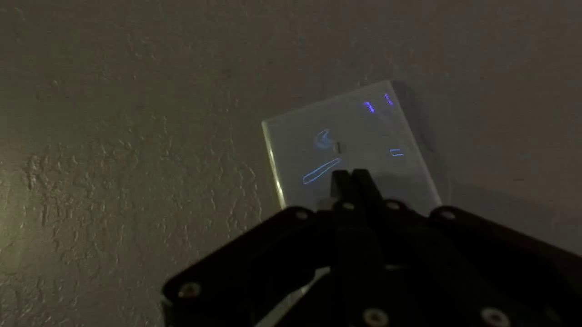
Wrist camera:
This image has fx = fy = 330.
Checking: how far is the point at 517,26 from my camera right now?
I'd estimate 19.0 cm.
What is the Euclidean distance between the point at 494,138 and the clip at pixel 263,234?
I don't see a clip.
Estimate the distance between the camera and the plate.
The plate sits about 18.8 cm away.
